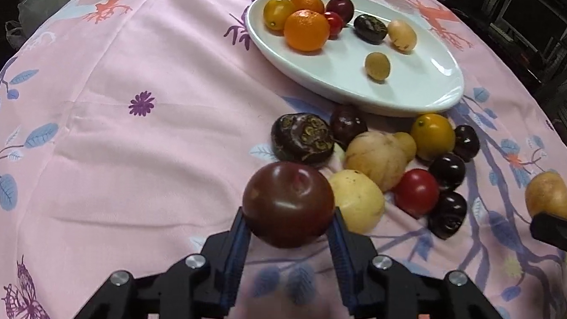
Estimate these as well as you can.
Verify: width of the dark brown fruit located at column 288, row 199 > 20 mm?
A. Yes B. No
A

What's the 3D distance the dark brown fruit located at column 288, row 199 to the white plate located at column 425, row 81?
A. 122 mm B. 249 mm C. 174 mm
B

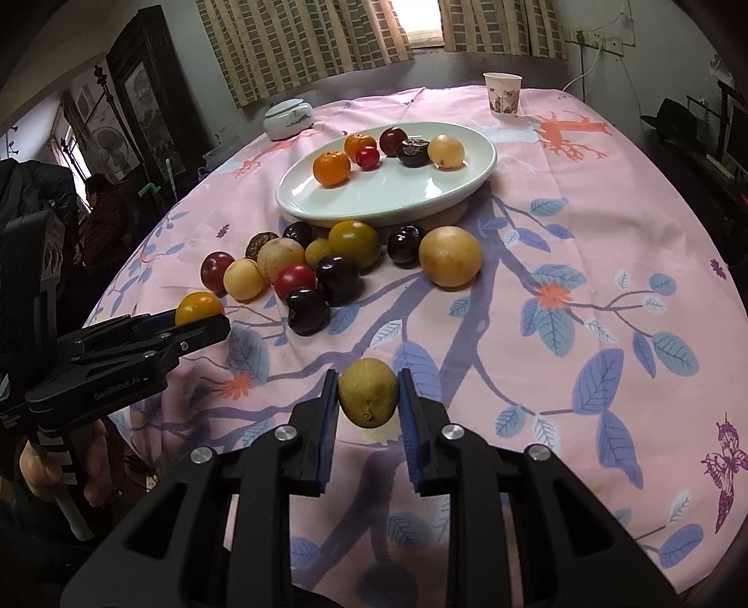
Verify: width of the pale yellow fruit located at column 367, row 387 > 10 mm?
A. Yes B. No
A

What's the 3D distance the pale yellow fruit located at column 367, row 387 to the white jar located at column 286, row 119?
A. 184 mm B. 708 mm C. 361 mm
B

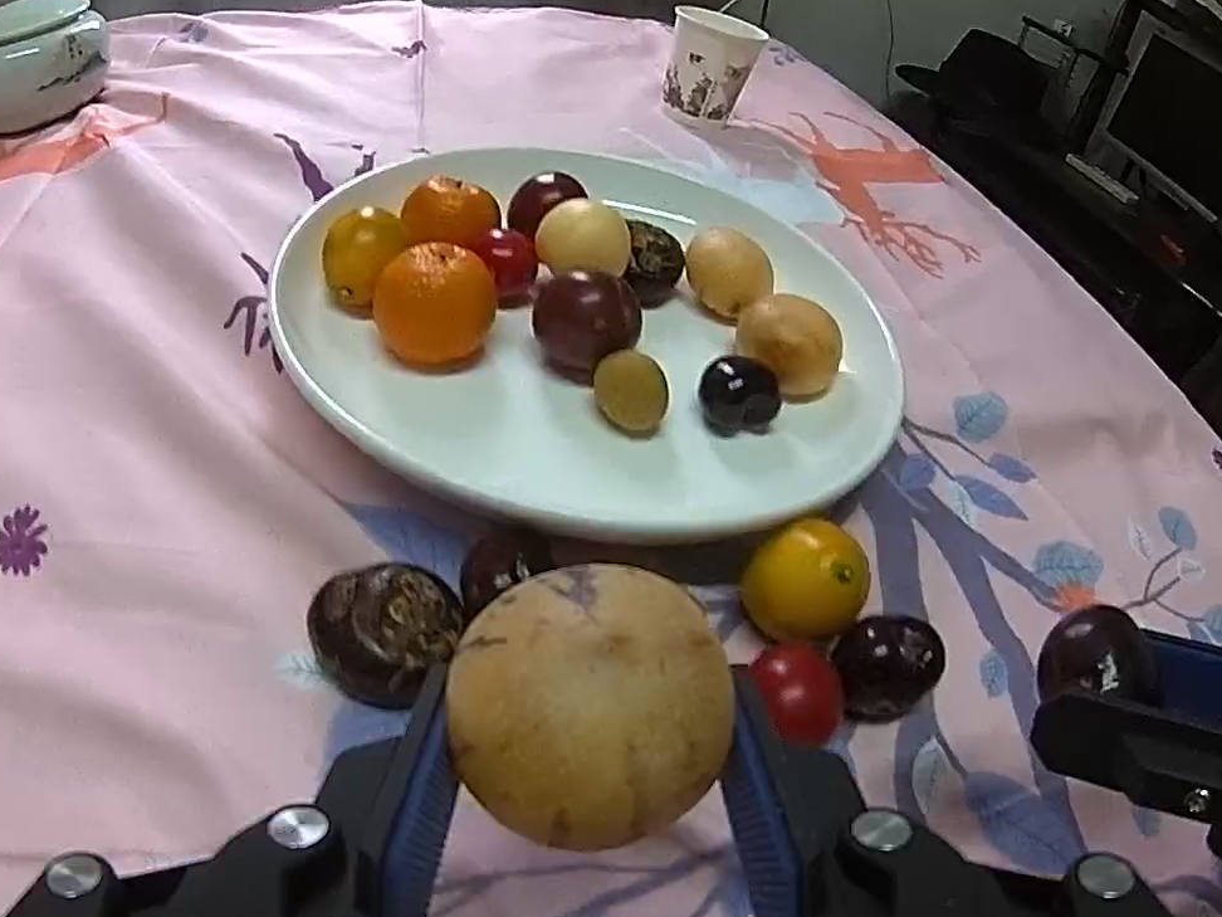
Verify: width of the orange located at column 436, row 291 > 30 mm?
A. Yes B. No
A

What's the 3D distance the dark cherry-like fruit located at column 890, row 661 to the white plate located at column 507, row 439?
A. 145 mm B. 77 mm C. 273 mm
A

